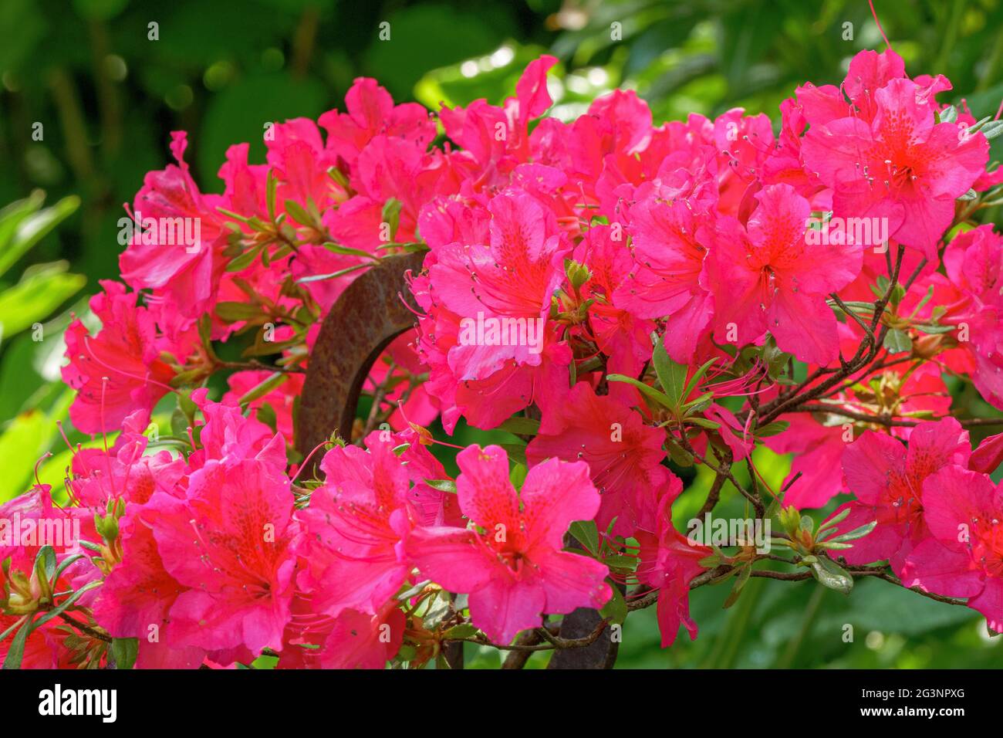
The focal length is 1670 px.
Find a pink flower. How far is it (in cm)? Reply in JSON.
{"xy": [514, 544], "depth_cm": 49.7}
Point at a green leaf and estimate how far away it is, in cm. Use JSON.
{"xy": [333, 274], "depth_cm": 60.1}
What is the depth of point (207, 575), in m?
0.516
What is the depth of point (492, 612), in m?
0.485
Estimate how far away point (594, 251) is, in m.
0.540
